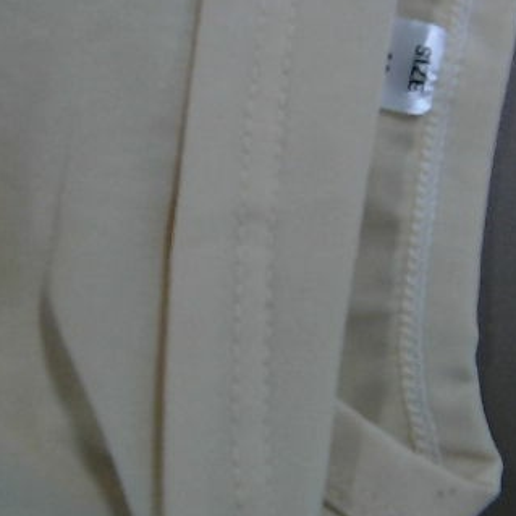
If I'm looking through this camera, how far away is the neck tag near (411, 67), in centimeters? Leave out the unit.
15.5
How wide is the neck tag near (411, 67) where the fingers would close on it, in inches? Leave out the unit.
0.4
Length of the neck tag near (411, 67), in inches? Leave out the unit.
0.8
